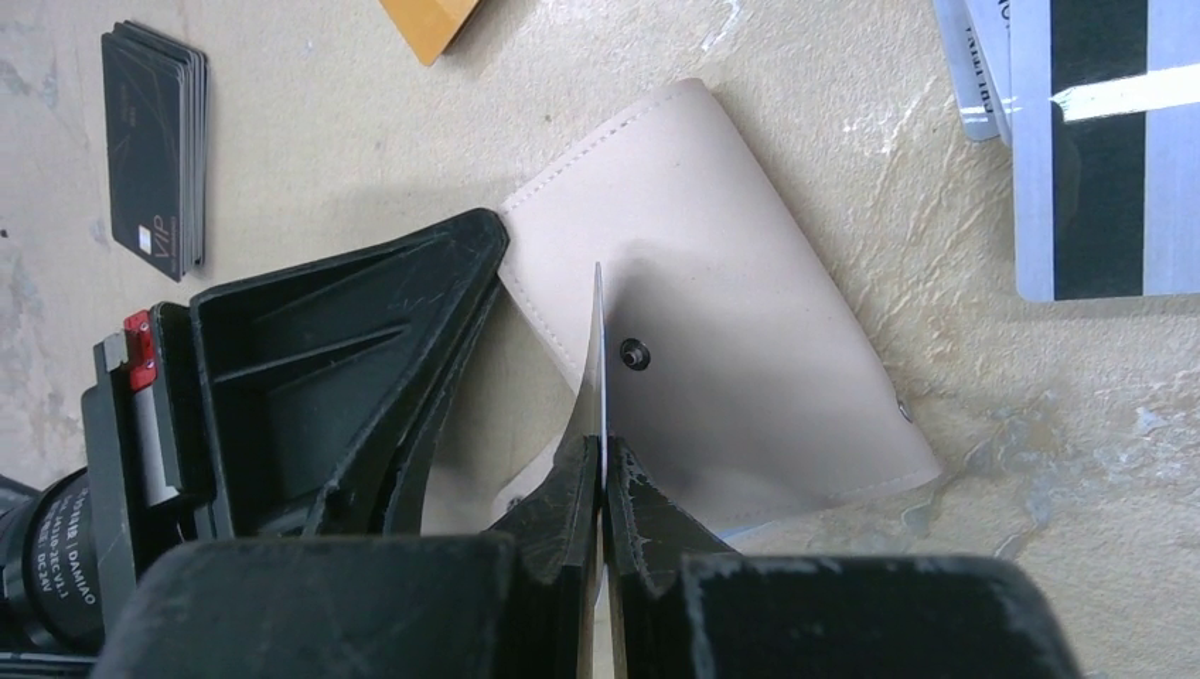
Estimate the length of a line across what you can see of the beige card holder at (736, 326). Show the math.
Physical size ≈ 10.5 cm
Opposite edges: (579, 143), (811, 509)
Size in pixels = sqrt((811 - 579)^2 + (509 - 143)^2) = 433 px
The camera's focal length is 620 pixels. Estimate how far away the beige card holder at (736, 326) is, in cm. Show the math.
Distance from the camera = focal length * physical size / size in pixels = 620 * 10.5 / 433 = 15.0 cm
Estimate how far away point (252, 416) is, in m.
0.16
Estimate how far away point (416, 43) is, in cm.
17.4
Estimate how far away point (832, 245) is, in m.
0.14
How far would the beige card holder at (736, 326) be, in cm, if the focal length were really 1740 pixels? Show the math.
Distance from the camera = focal length * physical size / size in pixels = 1740 * 10.5 / 433 = 42.2 cm
